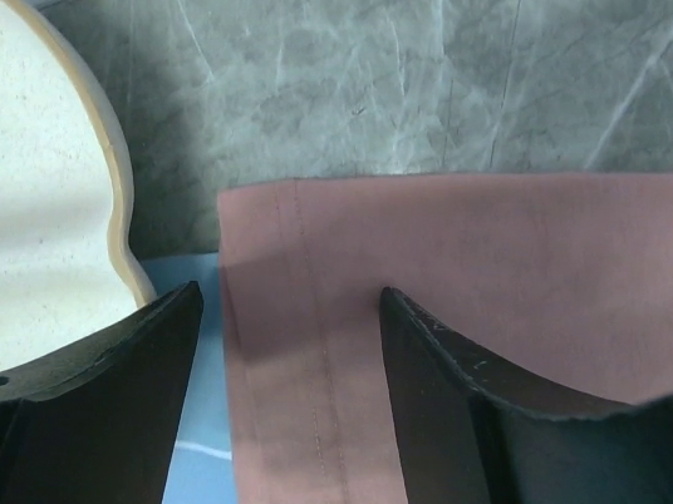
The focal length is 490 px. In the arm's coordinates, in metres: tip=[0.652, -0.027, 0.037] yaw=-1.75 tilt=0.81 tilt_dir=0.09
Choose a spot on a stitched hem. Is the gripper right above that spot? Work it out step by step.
Stitched hem: at (309, 349)
Where the gripper would land: (299, 289)
Offset right in the picture ≈ 0.004 m
Offset up in the picture ≈ -0.021 m
Picture right, in the arm's axes = (cos(yaw), sin(yaw)) = (cos(-1.75), sin(-1.75)) = (-0.178, -0.984)
Picture up, in the arm's axes = (-sin(yaw), cos(yaw)) = (0.984, -0.178)
Move = offset right · picture right + offset up · picture up = 0.004 · (-0.178, -0.984) + (-0.021) · (0.984, -0.178) = (-0.021, 0.000) m
Target = tip + move = (0.652, -0.027) + (-0.021, 0.000) = (0.631, -0.027) m
Length of the move = √((-0.021)² + 0.000²) = 0.021 m
Lined up (within 0.02 m)? 0.021 ≥ 0.02, so no
